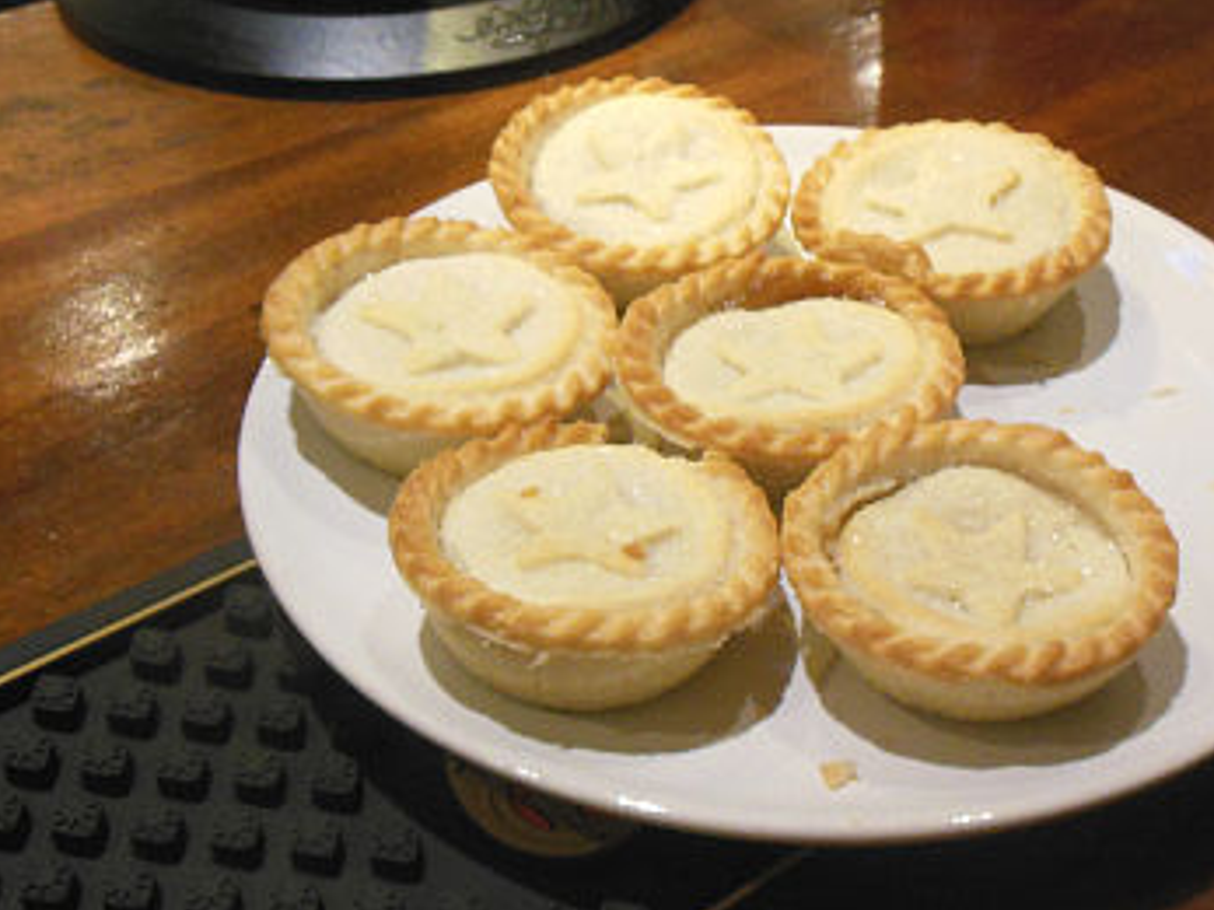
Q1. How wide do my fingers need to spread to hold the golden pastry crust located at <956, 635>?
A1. To fit around the golden pastry crust located at <956, 635>, the fingers should spread 7.5 centimeters.

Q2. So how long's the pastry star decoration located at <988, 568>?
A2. In real life, the pastry star decoration located at <988, 568> is about 3.1 centimeters long.

